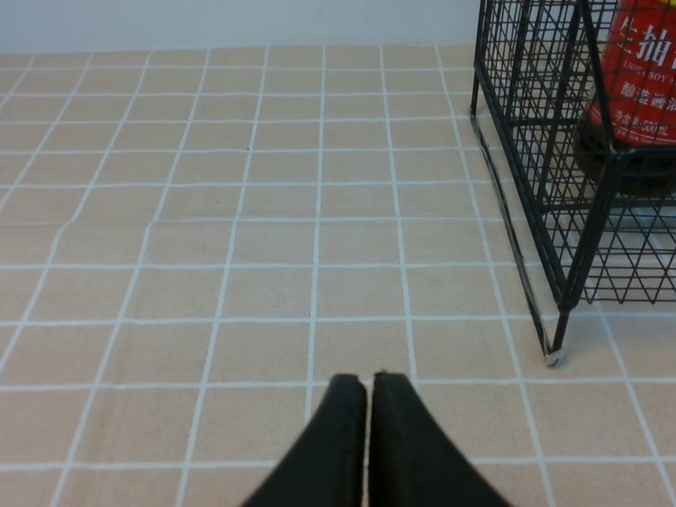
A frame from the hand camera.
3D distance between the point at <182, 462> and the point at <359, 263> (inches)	6
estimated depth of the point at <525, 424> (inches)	11
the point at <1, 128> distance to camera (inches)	18
